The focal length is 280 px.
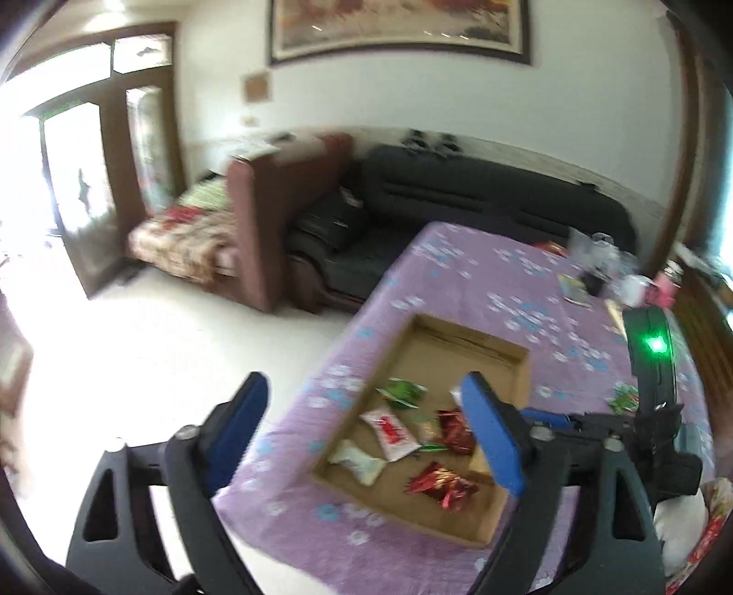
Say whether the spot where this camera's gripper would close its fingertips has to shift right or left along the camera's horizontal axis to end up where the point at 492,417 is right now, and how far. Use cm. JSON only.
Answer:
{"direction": "right", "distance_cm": 4.8}

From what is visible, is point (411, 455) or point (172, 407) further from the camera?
point (172, 407)

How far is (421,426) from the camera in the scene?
1.059ft

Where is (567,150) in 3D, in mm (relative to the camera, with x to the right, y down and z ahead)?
(1247, -926, 1197)

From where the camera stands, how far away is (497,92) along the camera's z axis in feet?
3.939

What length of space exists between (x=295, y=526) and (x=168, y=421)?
3.883 ft

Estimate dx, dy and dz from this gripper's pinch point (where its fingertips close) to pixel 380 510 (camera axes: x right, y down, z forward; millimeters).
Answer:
(16, 165, 85)

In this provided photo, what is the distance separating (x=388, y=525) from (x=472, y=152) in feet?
5.995

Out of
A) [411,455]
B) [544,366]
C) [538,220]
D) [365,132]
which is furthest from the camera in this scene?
[365,132]

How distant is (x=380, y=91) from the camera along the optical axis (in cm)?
146.8

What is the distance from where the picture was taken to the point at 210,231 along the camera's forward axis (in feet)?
5.272

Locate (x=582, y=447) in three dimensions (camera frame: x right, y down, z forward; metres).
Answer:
(0.118, 0.078, 0.102)

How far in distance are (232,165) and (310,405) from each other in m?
1.142

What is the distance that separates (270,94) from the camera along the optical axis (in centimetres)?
172.1

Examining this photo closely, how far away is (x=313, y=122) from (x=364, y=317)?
6.241 ft

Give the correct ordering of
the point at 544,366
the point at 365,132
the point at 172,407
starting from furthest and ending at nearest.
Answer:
the point at 365,132 → the point at 172,407 → the point at 544,366

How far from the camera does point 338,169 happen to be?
5.331 feet

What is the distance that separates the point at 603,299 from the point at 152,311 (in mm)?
2367

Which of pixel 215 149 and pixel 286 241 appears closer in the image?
pixel 286 241

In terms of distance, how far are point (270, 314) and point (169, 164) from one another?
2.240m

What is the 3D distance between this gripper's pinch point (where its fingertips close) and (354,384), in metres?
0.250

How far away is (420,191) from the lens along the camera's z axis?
4.949 feet

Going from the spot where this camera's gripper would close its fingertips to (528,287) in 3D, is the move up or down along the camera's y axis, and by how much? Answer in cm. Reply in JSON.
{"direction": "up", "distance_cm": 6.8}

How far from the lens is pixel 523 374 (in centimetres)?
35.9

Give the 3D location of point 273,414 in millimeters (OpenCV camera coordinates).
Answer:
(-385, 480, 1094)

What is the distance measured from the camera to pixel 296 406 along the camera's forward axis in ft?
1.117
